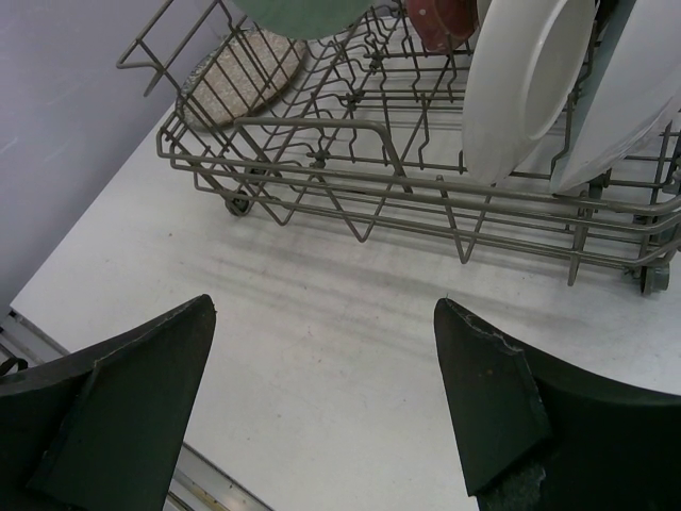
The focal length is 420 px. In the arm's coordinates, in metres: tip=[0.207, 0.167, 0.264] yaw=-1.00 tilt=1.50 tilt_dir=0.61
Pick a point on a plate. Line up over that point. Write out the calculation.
Plate: at (533, 42)
Spot straight below the gripper: (448, 443)
Gap right in the picture ≈ 0.118 m
Gap up in the picture ≈ 0.207 m
Picture right, in the arm's axes = (cos(yaw), sin(yaw)) = (cos(-1.00), sin(-1.00)) = (0.540, -0.841)
Picture up, in the arm's axes = (-sin(yaw), cos(yaw)) = (0.841, 0.540)
Move = gap right · picture right + gap up · picture up = 0.118 · (0.540, -0.841) + 0.207 · (0.841, 0.540) = (0.238, 0.013) m
New position = tip + move = (0.207, 0.167) + (0.238, 0.013) = (0.445, 0.180) m
Length of the move = √(0.238² + 0.013²) = 0.238 m
Lined up before the move (within 0.02 m)? 0.238 ≥ 0.02, so no
